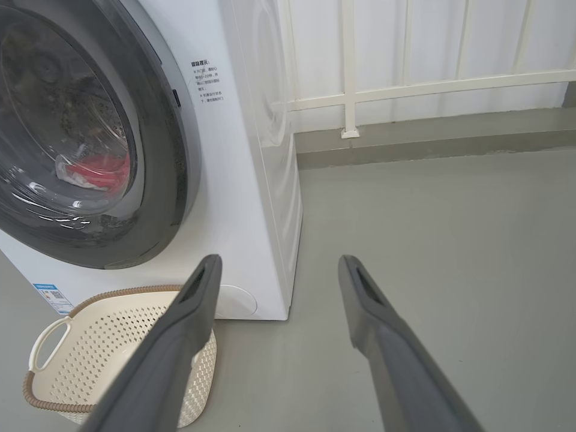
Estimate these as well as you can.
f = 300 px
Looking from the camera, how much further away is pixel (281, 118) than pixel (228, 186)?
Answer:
Looks like 23.0cm.
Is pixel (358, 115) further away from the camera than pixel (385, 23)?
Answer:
Yes.
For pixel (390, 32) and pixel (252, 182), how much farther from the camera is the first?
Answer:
About 72.8cm.
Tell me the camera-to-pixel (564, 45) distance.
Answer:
About 109.4cm from the camera.
